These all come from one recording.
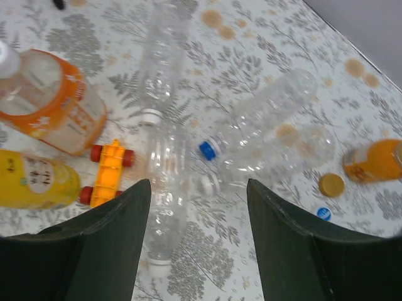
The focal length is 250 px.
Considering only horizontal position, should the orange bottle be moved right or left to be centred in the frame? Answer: left
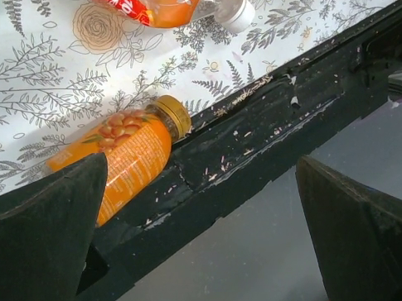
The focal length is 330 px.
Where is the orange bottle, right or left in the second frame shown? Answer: left
